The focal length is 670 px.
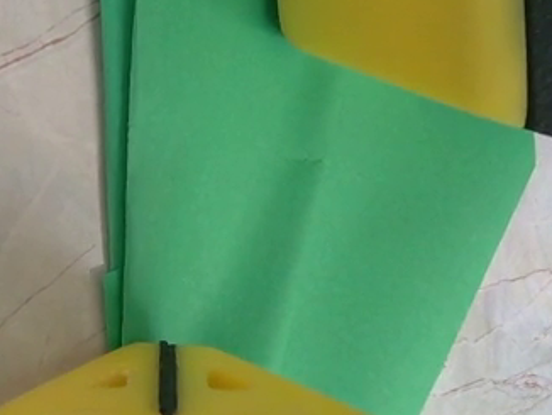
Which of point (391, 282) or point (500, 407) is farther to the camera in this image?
point (500, 407)

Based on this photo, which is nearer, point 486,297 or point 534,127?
point 534,127

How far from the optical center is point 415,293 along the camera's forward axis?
13.8cm

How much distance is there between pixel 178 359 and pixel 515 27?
5.5 centimetres

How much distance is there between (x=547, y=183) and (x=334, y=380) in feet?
0.289

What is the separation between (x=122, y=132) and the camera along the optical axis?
8.7 cm

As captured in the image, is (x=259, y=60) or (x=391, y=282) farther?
(x=391, y=282)

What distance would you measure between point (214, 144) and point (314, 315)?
38mm

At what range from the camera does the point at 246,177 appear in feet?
0.329

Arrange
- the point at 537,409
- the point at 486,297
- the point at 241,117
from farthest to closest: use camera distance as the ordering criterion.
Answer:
the point at 537,409 → the point at 486,297 → the point at 241,117

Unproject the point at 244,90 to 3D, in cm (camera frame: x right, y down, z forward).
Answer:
(-0.5, -1.7, 9.7)

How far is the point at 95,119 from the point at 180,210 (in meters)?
0.018

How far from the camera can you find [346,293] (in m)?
0.123

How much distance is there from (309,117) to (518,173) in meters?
0.074

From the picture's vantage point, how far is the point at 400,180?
0.422ft

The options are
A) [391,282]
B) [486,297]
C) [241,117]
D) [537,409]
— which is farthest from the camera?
[537,409]

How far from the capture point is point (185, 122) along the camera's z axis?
9.1 cm

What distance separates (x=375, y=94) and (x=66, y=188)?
0.059m

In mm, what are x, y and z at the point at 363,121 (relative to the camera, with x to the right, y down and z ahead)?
(15, -15, 118)

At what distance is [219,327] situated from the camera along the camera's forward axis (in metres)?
0.103

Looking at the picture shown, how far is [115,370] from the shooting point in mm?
82

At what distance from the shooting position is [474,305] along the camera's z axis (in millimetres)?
163

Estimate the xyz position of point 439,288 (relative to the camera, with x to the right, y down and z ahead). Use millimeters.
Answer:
(32, 16, 144)
